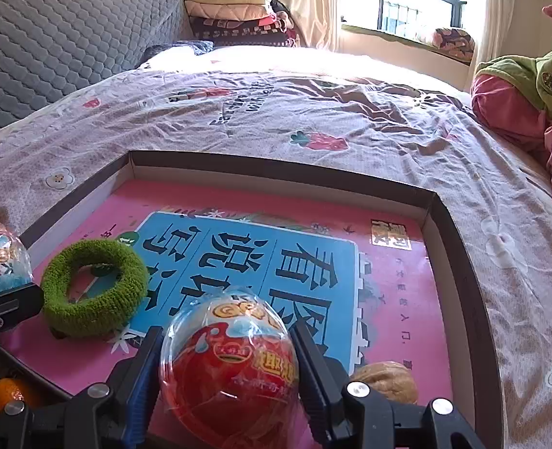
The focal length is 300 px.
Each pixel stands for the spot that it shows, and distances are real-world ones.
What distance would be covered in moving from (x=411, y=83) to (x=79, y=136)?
2.962ft

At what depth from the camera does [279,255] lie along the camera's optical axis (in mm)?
200

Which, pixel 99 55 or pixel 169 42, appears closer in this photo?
pixel 99 55

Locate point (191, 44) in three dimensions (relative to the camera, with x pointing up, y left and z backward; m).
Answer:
(0.900, 0.373, -1.232)

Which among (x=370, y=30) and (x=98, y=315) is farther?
(x=370, y=30)

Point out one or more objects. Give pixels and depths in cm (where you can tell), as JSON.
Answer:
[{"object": "walnut", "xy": [386, 382], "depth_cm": 9.9}, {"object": "green fuzzy hair ring", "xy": [96, 288]}]

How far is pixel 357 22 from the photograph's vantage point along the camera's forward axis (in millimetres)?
2527

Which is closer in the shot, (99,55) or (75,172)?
(75,172)

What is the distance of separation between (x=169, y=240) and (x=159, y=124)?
0.829ft

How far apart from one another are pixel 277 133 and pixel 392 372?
336mm

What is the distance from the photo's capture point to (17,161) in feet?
1.003

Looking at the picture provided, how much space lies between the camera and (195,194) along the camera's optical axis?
260 millimetres

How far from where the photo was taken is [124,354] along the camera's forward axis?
12.8cm

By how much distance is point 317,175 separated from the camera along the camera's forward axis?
255 mm

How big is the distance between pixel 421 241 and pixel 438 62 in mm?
2856

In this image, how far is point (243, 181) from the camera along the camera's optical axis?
26.6cm

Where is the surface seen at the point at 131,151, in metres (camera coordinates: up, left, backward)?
(0.080, 0.147, -0.277)

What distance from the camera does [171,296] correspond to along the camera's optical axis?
6.45 inches
